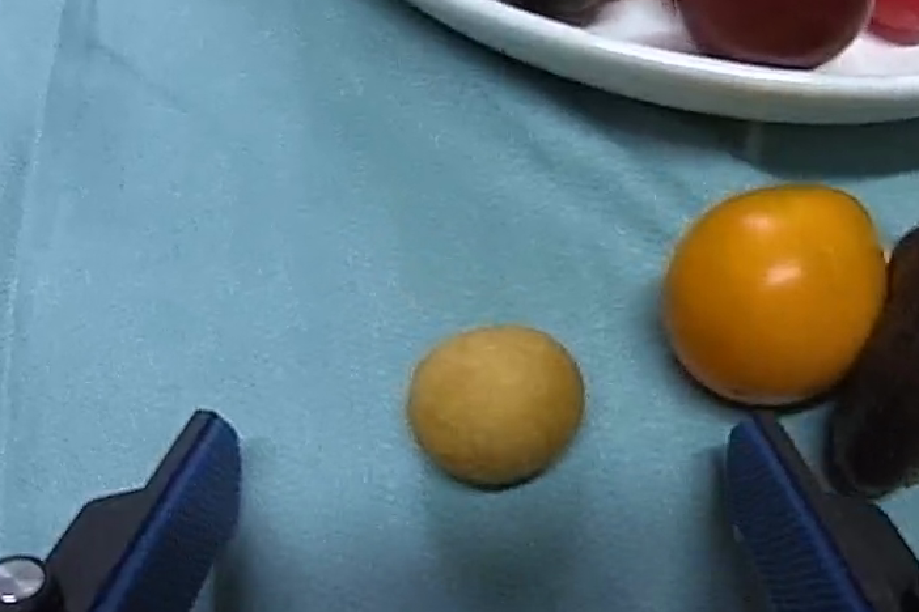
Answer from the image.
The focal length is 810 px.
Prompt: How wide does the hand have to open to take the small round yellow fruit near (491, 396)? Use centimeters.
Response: 2.7

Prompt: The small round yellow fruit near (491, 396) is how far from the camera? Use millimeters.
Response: 115

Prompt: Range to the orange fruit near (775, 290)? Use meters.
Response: 0.115

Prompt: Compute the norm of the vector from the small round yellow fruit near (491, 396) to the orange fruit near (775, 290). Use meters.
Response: 0.045

